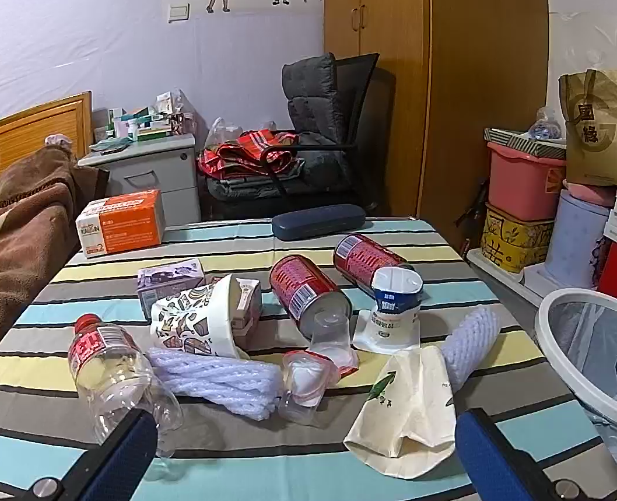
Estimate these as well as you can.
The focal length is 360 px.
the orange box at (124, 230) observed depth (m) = 0.469
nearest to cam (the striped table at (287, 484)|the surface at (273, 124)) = striped table at (287, 484)
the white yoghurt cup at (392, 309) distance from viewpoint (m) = 0.280
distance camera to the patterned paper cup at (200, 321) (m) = 0.248
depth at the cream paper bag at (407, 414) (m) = 0.217
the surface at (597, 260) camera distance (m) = 0.771
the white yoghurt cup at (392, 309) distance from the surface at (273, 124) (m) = 1.454
